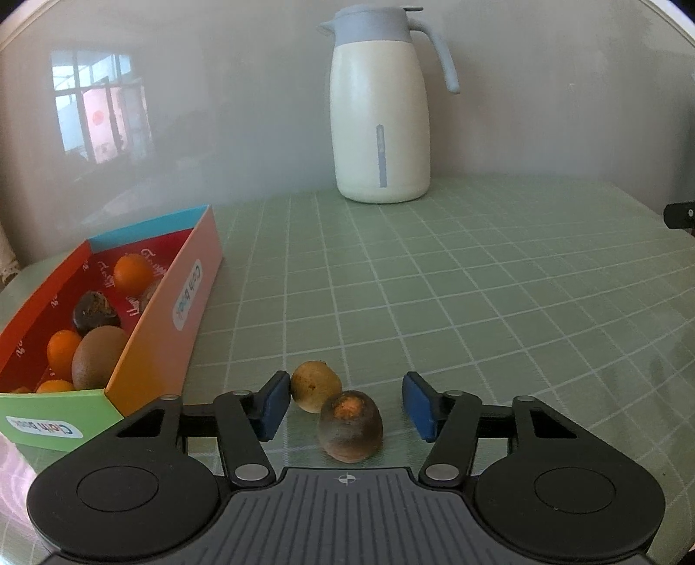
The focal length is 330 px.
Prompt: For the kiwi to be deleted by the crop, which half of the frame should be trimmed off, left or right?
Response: Left.

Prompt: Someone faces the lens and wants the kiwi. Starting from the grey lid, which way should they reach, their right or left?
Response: Right.

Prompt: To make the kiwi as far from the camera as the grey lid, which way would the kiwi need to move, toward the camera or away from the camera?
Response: Away from the camera.

